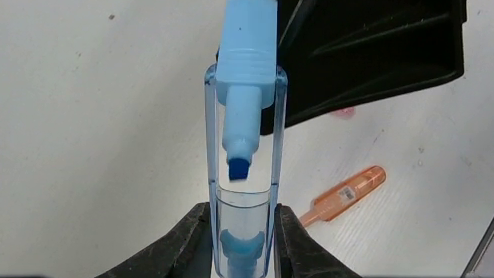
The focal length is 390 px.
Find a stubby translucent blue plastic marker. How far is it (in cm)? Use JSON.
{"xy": [244, 82], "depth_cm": 12.1}
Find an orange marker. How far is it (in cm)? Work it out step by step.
Pixel: (353, 189)
Edge pixels: (335, 186), (349, 206)
Span in pixels = sqrt((349 - 335)^2 + (206 - 186)^2) = 24 px
Actual span: about 2.5 cm
Depth = focal length * actual span / span in pixels = 390 * 2.5 / 24 = 40.6 cm
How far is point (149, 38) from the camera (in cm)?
43.8
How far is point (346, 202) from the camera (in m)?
0.413
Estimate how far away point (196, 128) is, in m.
0.429
